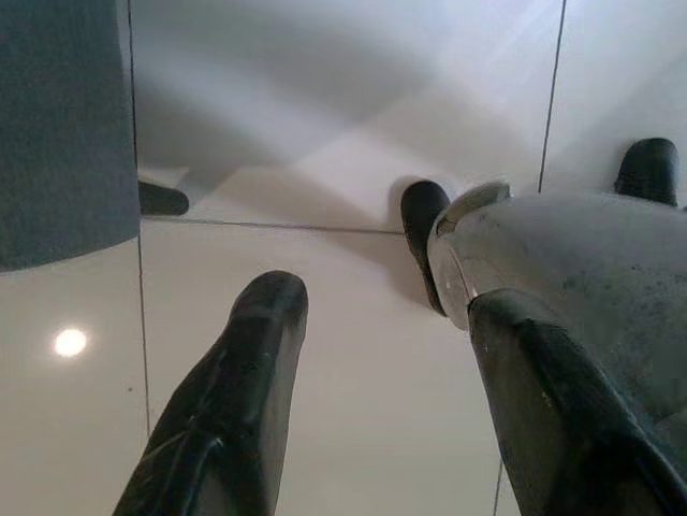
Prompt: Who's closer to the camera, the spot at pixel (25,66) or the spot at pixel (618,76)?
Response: the spot at pixel (25,66)

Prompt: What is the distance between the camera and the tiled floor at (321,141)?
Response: about 22.4 inches

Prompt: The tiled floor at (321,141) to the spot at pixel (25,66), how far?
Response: about 13.6 inches

